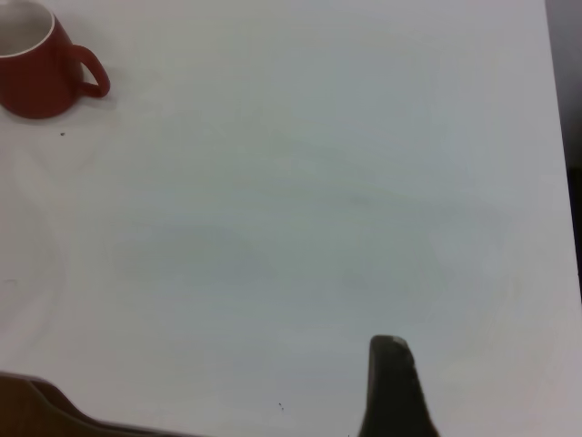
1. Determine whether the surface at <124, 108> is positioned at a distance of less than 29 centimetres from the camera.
nope
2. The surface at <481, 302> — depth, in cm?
49.7 centimetres
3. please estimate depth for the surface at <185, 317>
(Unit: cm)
48.6 centimetres
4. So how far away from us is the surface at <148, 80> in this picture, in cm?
60.6 centimetres
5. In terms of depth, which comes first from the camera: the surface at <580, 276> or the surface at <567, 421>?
the surface at <567, 421>
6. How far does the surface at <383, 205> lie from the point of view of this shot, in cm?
54.0 centimetres
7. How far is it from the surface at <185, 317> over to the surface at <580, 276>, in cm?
37.9 centimetres
